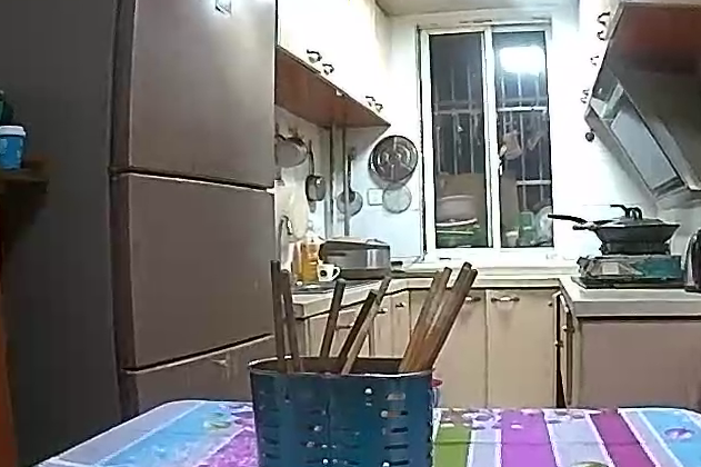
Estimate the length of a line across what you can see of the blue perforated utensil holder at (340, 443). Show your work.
True span ~ 13.9 cm
Edges: (259, 452), (430, 450)
Apparent span = sqrt((430 - 259)**2 + (452 - 450)**2) = 171 px
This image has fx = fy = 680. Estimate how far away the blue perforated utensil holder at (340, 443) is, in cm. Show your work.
Distance from the camera = focal length * true span / apparent span = 680 * 13.9 / 171 = 55.3 cm
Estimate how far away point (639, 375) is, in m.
1.859
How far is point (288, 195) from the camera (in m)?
3.279
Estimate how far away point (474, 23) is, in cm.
382.0
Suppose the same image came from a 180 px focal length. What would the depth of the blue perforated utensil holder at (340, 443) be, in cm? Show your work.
Distance from the camera = focal length * true span / apparent span = 180 * 13.9 / 171 = 14.6 cm
